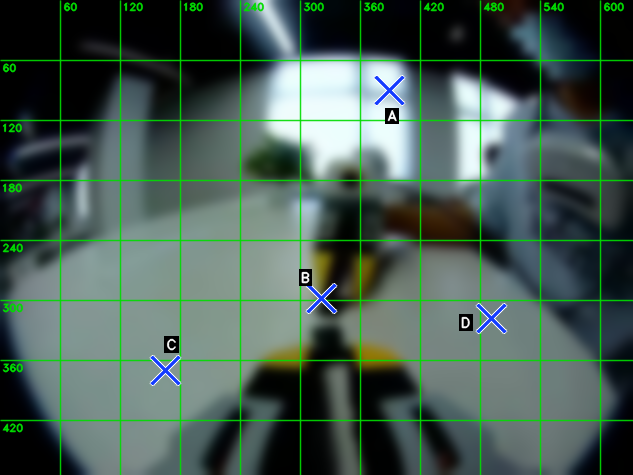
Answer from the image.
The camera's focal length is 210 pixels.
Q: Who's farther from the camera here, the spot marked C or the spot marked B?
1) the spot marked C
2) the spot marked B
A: 2
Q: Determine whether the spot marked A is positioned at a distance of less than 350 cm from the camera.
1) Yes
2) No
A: 1
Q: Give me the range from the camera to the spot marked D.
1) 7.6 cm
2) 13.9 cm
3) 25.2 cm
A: 2
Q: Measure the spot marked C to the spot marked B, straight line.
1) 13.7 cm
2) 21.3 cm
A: 1
